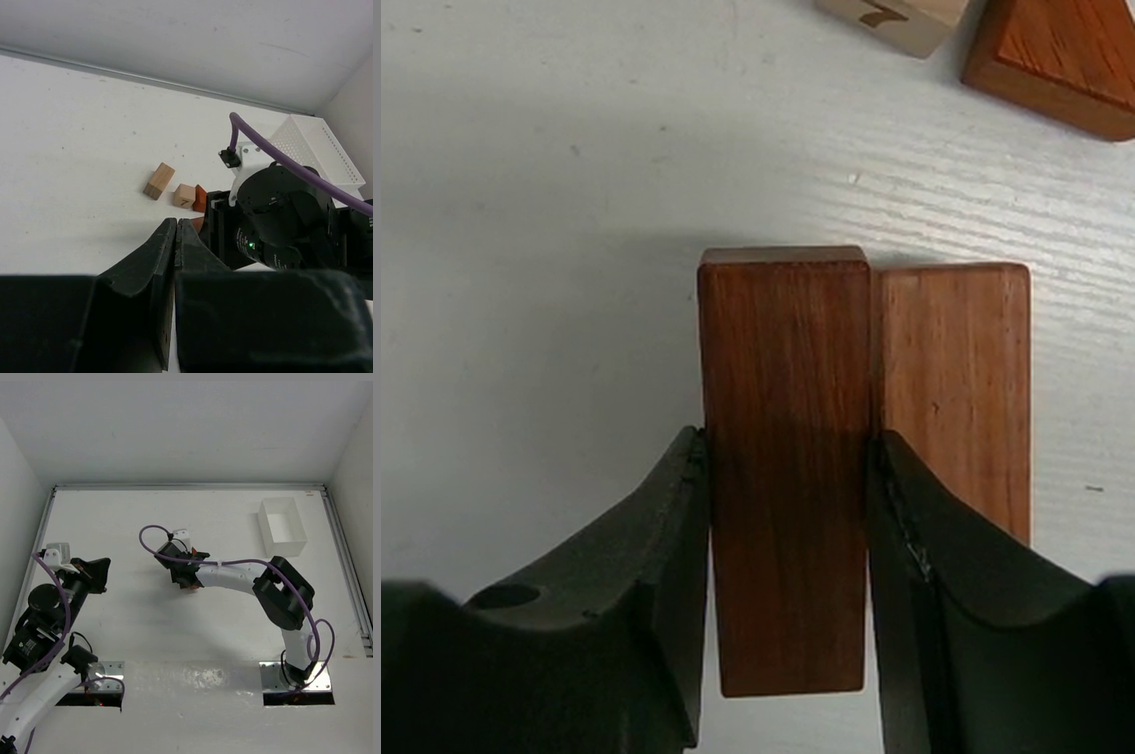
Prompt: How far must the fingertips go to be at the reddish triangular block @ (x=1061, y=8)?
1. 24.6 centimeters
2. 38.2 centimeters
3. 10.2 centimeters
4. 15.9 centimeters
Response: 3. 10.2 centimeters

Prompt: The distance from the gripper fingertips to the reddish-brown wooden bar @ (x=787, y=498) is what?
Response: 1.1 centimeters

